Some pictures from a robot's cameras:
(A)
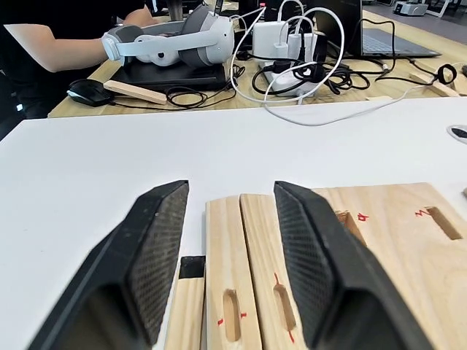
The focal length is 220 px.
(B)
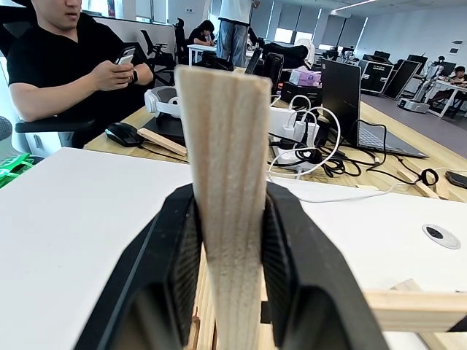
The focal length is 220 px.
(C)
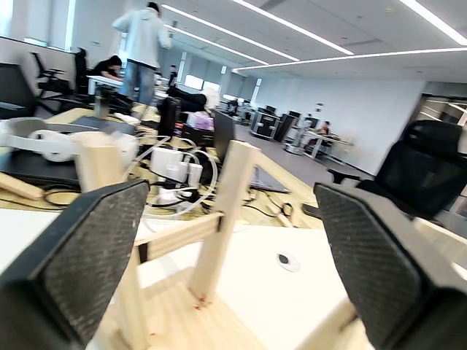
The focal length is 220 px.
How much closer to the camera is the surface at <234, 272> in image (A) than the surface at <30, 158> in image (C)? 35.0 centimeters
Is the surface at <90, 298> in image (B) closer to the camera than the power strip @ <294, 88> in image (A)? yep
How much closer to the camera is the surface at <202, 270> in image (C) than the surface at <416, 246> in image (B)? 6.7 centimeters
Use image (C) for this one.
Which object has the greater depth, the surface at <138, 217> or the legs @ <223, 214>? the legs @ <223, 214>
